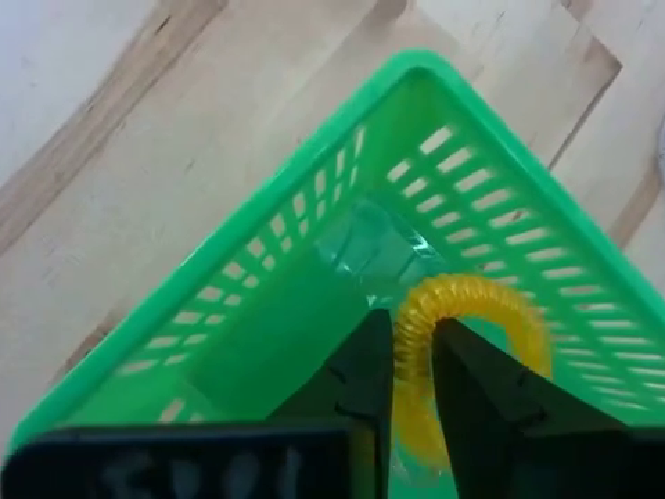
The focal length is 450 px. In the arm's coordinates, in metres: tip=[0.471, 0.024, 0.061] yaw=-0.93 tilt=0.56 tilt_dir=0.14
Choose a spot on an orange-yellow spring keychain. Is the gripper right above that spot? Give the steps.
Orange-yellow spring keychain: at (457, 295)
Going straight down, the gripper lands at: (418, 332)
Gap right in the image ≈ 0.008 m
Gap up in the image ≈ 0.009 m
Image right, in the arm's axes = (cos(yaw), sin(yaw)) = (cos(-0.93), sin(-0.93)) = (0.598, -0.802)
Image up, in the arm's axes = (-sin(yaw), cos(yaw)) = (0.802, 0.598)
Move = gap right × image right + gap up × image up = 0.008 × (0.598, -0.802) + 0.009 × (0.802, 0.598) = (0.012, -0.001) m
Goal = tip + move = (0.471, 0.024) + (0.012, -0.001) = (0.483, 0.023) m
Distance to move = √(0.012² + (-0.001)²) = 0.012 m
Lined up (within 0.02 m)? 0.012 < 0.02, so yes
